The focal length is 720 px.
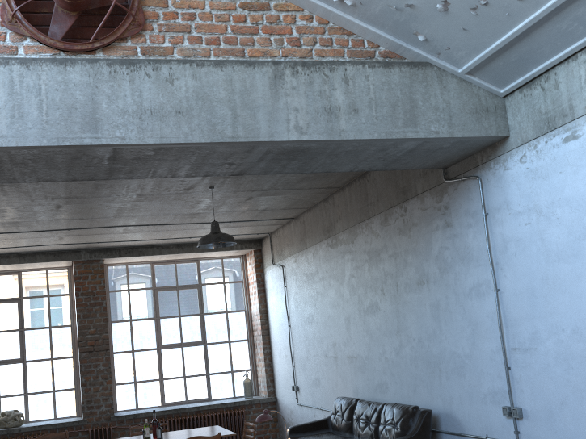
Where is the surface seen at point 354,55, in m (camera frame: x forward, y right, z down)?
(6.10, 0.51, -1.38)

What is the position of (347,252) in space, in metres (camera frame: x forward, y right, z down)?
(9.87, 0.75, 0.46)

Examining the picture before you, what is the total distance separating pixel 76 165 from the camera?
5679mm

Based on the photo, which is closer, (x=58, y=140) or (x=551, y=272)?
(x=58, y=140)

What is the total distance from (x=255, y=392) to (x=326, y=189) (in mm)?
5916

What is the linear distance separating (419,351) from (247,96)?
3853mm

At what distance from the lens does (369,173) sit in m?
9.08

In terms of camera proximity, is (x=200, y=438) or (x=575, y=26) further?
(x=200, y=438)

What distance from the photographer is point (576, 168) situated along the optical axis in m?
5.51

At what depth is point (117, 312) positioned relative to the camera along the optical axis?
545 inches

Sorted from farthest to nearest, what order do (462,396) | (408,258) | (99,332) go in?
(99,332) > (408,258) > (462,396)

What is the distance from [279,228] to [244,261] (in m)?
2.06

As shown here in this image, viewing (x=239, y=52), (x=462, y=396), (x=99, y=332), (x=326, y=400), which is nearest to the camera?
(x=239, y=52)

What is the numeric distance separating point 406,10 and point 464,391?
12.3 ft

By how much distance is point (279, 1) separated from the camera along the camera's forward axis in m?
5.99

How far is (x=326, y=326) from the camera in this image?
1080 centimetres

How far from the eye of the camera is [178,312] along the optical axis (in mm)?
14195

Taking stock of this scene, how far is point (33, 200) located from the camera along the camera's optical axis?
8.78m

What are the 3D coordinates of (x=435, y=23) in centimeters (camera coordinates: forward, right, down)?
(570, 111, -153)

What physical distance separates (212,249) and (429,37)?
28.1 feet

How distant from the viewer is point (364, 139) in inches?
231

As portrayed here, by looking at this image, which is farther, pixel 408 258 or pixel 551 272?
pixel 408 258

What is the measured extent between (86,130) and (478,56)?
3159 mm
